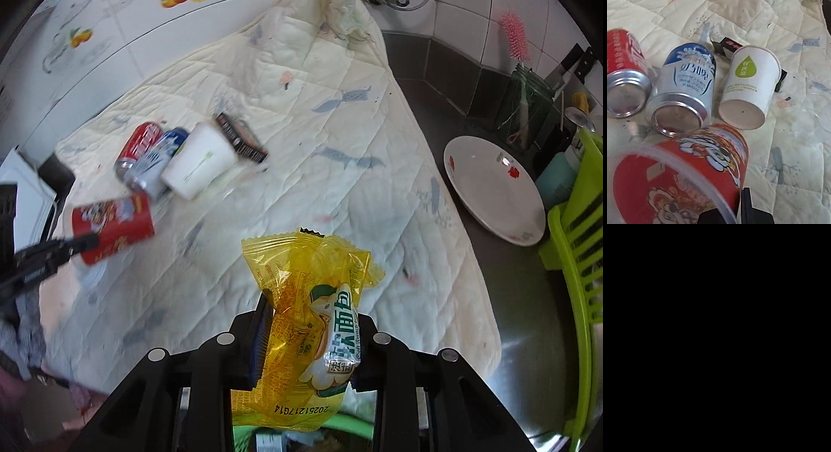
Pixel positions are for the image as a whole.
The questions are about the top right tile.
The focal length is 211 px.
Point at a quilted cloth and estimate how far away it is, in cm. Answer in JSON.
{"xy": [820, 142], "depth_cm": 28.0}
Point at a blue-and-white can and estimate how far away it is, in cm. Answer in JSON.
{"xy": [683, 88], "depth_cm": 18.1}
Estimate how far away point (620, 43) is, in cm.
19.1
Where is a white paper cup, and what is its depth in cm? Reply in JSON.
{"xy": [750, 88], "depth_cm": 21.4}
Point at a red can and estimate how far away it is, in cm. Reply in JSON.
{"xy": [618, 74], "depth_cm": 16.9}
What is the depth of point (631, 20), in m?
0.264
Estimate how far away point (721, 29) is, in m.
0.318
